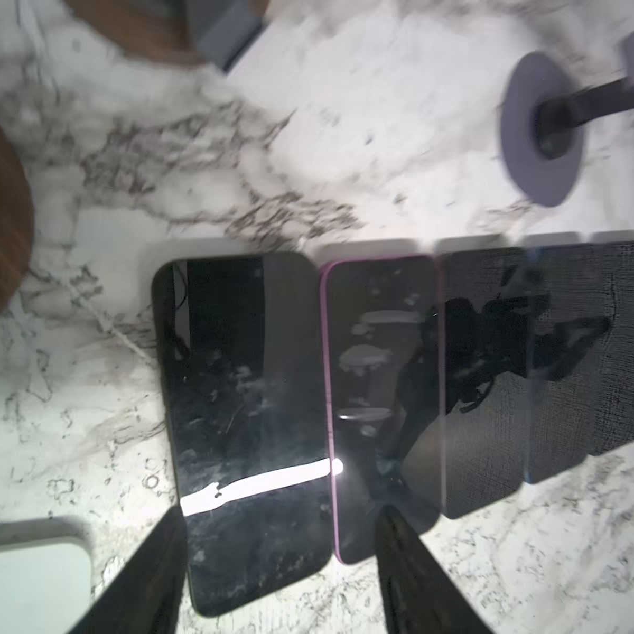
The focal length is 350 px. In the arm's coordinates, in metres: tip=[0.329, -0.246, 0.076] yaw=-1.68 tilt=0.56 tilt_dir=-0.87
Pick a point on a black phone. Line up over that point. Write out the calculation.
Black phone: at (238, 326)
Going straight down, the gripper lands at: (218, 443)
Offset right in the picture ≈ 0.009 m
Offset up in the picture ≈ 0.046 m
Picture right, in the arm's axes = (cos(yaw), sin(yaw)) = (cos(-1.68), sin(-1.68)) = (-0.109, -0.994)
Picture up, in the arm's axes = (-sin(yaw), cos(yaw)) = (0.994, -0.109)
Move = offset right × picture right + offset up × picture up = 0.009 × (-0.109, -0.994) + 0.046 × (0.994, -0.109) = (0.045, -0.014) m
Goal = tip + move = (0.329, -0.246) + (0.045, -0.014) = (0.374, -0.260) m
Distance to move = √(0.045² + (-0.014)²) = 0.047 m
Lined up before moving (within 0.02 m)? 0.047 ≥ 0.02, so no
